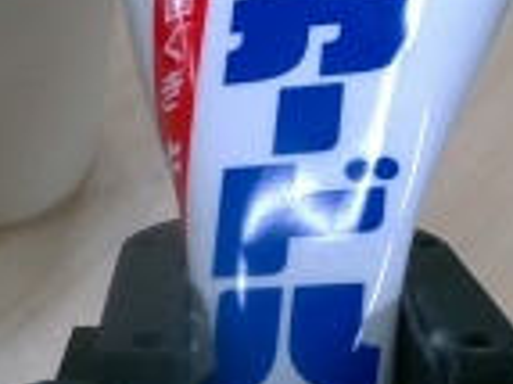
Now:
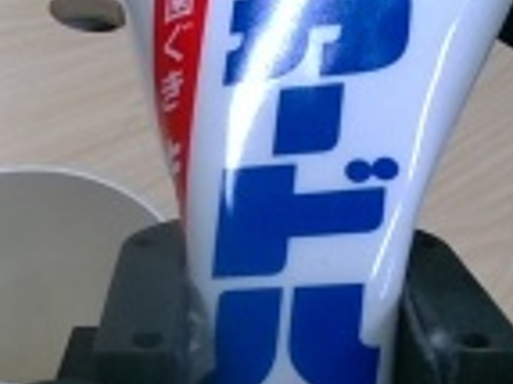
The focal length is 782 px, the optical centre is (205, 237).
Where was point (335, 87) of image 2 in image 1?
moved
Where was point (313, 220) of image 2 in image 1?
moved
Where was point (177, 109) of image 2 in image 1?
moved
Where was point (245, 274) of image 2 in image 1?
moved
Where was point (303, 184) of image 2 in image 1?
moved
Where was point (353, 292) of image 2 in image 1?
moved
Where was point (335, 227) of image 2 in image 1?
moved
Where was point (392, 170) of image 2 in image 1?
moved
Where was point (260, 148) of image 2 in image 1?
moved
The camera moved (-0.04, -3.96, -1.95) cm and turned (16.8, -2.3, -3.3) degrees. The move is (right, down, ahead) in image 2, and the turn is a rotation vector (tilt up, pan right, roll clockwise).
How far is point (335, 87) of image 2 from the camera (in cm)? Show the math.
Match in image 1: it moved, so can't triangulate
Depth by eye ≈ 8.2 cm
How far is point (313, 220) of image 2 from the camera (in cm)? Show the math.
Match in image 1: it moved, so can't triangulate
Depth by eye ≈ 8.4 cm
